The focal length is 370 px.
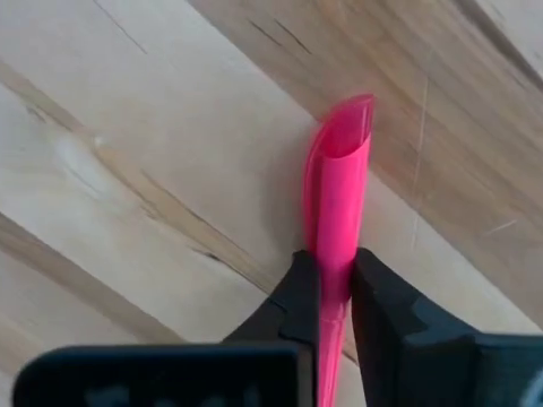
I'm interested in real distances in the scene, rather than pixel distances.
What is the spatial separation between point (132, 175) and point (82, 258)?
0.117 ft

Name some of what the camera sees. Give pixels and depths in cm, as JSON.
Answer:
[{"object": "tabletop", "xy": [100, 135], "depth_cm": 10.1}, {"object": "red pen", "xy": [334, 193], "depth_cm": 9.2}]

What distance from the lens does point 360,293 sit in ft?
0.285

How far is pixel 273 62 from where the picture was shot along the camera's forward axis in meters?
0.089

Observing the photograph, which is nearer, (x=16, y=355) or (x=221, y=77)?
(x=221, y=77)

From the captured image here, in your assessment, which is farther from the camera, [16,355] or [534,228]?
[16,355]

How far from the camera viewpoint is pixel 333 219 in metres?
0.094

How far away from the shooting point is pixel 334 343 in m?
0.109

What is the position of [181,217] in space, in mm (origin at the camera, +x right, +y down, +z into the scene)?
(-26, 4, 110)

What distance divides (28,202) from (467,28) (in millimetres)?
127

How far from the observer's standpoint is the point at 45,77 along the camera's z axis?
3.77 inches

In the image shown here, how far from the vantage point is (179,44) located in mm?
89

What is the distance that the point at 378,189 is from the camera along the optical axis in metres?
0.100

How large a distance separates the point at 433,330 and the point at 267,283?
6.5 centimetres

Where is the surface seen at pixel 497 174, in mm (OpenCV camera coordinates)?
(62, -8, 95)

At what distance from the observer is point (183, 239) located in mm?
113

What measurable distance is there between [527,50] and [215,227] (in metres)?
0.093
